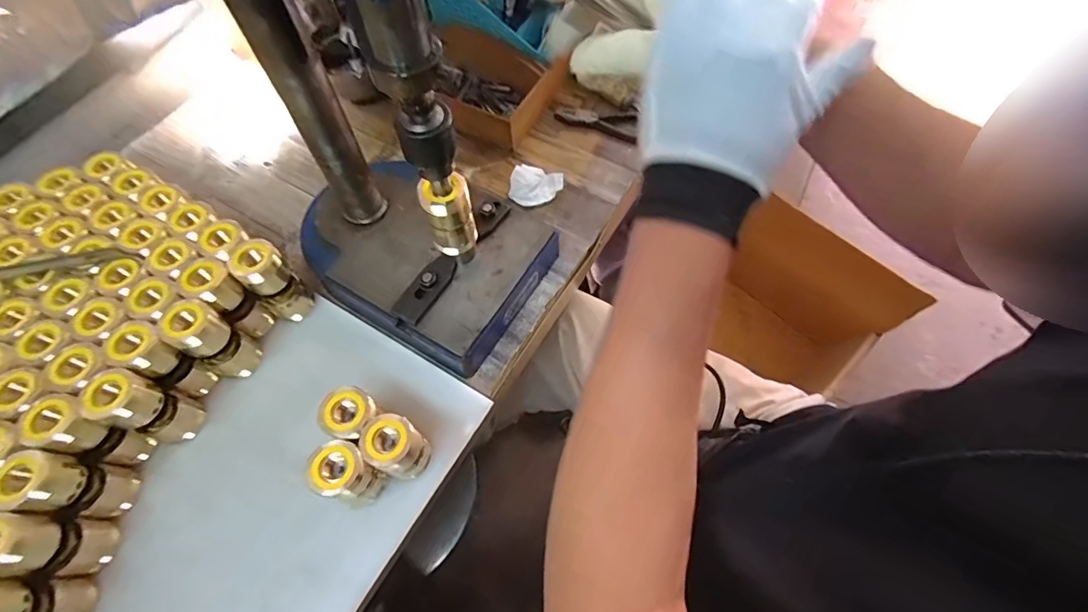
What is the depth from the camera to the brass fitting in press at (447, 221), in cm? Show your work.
Edge pixels: (446, 178), (466, 262)
Actual size across the line of sight ≈ 8.0 cm
Size in the image = √((466 - 446)² + (262 - 178)²) = 86 px
Focal length ≈ 480 px
Distance = focal length · actual size / size in the image = 480 · 8.0 / 86 = 44.7 cm
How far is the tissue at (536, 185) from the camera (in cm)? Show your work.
Edge pixels: (509, 185), (564, 185)
Actual size across the line of sight ≈ 6.5 cm
Size in the image = 564 - 509 = 55 px
Distance = focal length · actual size / size in the image = 480 · 6.5 / 55 = 56.7 cm
